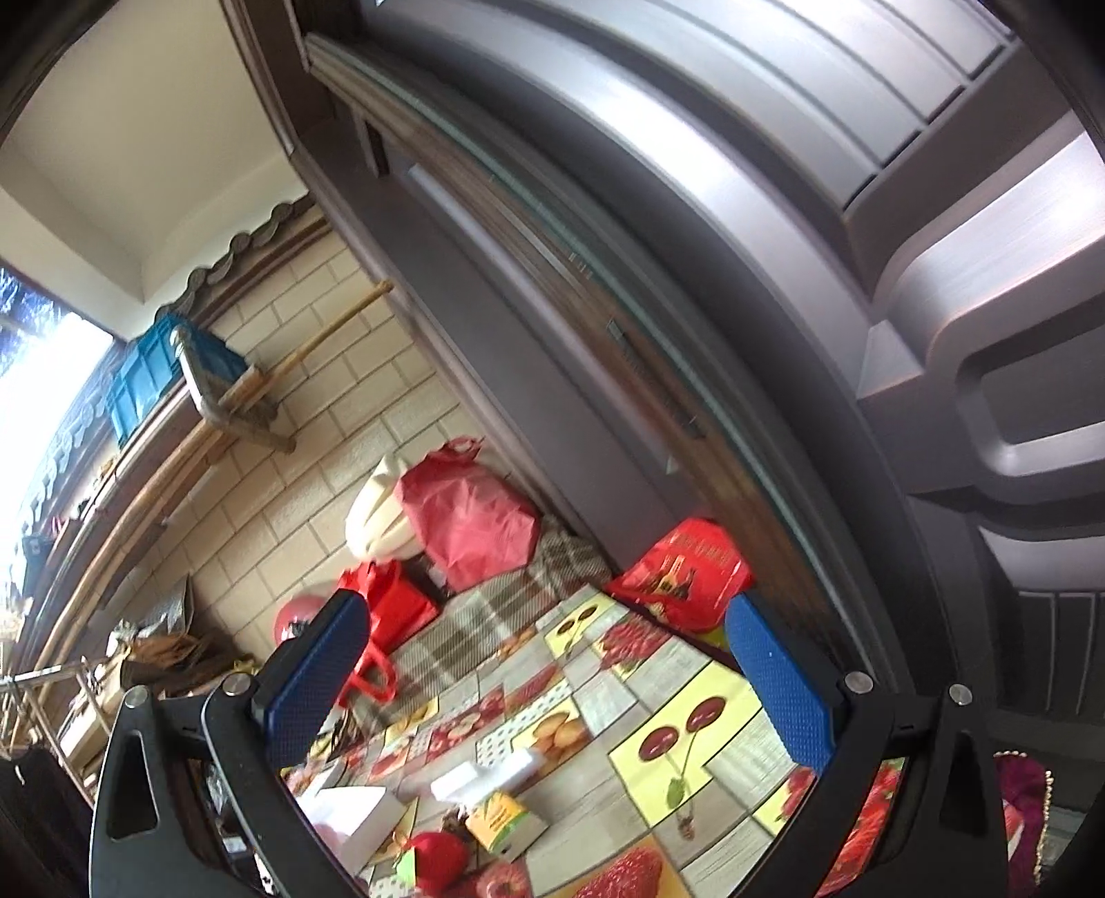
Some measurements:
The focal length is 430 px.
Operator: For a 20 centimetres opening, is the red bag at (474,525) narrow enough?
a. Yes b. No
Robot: b
